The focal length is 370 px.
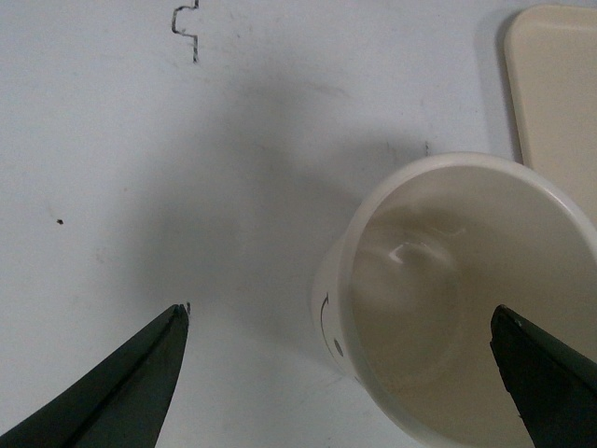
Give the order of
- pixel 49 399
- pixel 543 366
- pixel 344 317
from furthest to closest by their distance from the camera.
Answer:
pixel 49 399 → pixel 344 317 → pixel 543 366

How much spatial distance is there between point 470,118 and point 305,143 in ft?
0.349

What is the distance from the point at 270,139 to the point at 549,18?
214 mm

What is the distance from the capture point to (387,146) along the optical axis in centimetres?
21.8

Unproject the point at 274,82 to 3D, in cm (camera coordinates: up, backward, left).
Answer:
(8.7, -22.0, 1.4)

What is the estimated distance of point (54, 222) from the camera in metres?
0.185

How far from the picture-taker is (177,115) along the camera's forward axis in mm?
207

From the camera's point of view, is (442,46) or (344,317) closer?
(344,317)

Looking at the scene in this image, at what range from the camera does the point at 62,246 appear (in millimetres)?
182

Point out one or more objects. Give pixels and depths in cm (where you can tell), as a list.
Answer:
- mug (438,271): 19.9 cm
- black smiley (328,325)

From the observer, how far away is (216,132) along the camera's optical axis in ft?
0.681

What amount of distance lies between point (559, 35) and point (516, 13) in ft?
0.107

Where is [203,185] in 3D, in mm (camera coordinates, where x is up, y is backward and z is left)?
(24, -199, 50)

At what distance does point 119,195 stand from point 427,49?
0.208m

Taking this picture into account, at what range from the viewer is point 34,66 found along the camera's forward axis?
0.672 ft

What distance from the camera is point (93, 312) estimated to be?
0.580 feet

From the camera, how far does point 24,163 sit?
0.190 metres

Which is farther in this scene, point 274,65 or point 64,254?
point 274,65
